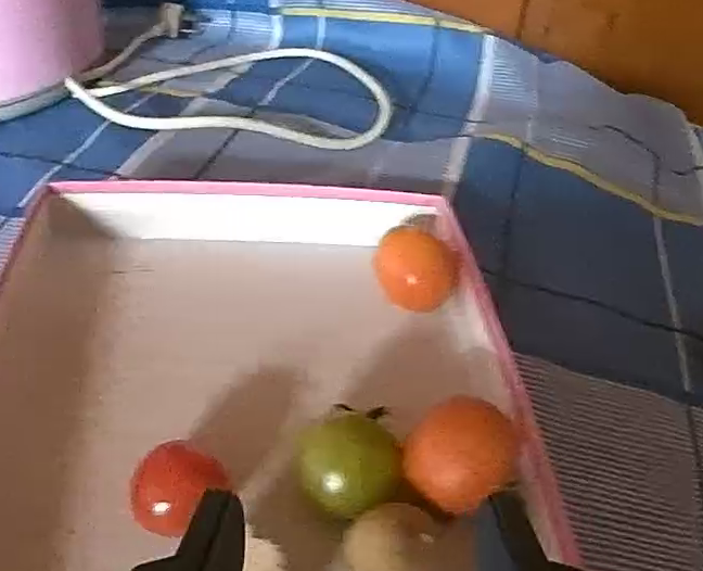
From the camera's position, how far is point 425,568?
0.179m

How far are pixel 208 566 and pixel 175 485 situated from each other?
3.74 inches

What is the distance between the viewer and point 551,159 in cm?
38.5

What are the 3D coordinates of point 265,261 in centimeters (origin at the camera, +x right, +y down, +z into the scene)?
(-3.8, -1.1, 29.4)

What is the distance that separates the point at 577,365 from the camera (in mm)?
278

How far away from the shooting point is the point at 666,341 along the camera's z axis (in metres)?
0.300

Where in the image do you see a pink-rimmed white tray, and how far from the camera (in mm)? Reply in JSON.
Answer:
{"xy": [253, 204], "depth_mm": 293}

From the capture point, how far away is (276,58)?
1.587 ft

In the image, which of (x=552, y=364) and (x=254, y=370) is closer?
(x=254, y=370)

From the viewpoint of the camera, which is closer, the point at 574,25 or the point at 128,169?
the point at 128,169

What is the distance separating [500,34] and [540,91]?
6.2cm

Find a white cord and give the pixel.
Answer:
(253, 118)

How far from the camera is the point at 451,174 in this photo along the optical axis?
0.356 m

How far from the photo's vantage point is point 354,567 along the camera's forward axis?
180 millimetres

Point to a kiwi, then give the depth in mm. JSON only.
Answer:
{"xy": [388, 543], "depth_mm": 177}

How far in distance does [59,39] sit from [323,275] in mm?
260

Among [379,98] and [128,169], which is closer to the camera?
[128,169]

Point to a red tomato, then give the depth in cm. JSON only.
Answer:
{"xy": [174, 483], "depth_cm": 18.2}

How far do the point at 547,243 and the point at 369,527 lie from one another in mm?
211

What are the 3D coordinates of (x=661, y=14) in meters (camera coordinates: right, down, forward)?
(0.245, -0.220, 0.460)

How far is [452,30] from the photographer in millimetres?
480

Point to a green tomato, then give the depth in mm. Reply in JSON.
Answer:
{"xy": [347, 464], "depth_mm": 191}
